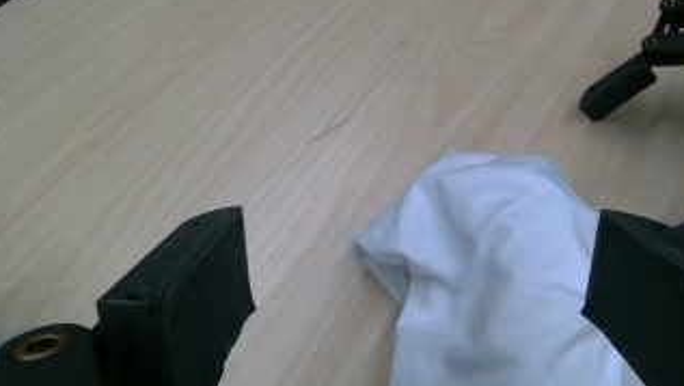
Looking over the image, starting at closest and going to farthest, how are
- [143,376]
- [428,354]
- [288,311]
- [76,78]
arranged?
1. [143,376]
2. [428,354]
3. [288,311]
4. [76,78]

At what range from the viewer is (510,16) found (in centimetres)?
33.6

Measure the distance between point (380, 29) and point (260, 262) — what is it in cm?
19.3

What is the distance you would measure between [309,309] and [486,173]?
0.108 meters

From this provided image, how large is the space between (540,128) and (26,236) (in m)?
0.304

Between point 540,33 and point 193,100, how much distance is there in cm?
24.2

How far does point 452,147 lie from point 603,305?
19.4 centimetres

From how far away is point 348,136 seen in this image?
0.948ft

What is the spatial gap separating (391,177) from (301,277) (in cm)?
7.7

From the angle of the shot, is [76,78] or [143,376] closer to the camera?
[143,376]

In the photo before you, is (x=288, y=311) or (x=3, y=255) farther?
(x=3, y=255)

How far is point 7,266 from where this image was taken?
0.265 meters

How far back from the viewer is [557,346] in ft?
0.473

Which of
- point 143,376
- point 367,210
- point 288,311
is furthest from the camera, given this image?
point 367,210

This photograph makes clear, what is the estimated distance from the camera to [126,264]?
0.258 m

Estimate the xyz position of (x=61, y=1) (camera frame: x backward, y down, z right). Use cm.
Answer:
(-39.9, -15.4, -22.4)

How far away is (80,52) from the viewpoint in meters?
0.361

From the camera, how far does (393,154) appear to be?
279 millimetres

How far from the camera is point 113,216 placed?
0.276 meters

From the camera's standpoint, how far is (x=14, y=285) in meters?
0.258

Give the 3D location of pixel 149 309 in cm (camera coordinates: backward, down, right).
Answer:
(-6.6, 1.6, -2.6)

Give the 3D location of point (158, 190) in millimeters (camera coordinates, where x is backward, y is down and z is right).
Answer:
(-282, -1, -106)

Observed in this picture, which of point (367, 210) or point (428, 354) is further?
point (367, 210)
